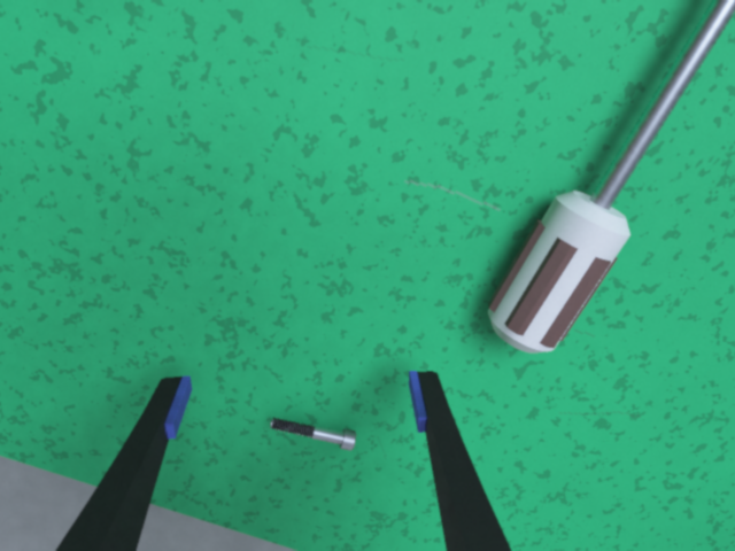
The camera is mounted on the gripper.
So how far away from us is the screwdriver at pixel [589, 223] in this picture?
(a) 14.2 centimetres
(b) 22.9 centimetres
(a) 14.2 centimetres
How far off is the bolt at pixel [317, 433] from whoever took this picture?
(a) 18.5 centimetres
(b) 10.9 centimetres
(a) 18.5 centimetres
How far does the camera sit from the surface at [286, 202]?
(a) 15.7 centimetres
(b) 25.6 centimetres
(a) 15.7 centimetres
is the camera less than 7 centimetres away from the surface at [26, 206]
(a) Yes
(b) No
(b) No
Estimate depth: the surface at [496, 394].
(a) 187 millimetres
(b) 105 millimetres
(a) 187 millimetres
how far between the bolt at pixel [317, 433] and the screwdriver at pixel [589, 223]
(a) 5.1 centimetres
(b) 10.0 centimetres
(b) 10.0 centimetres
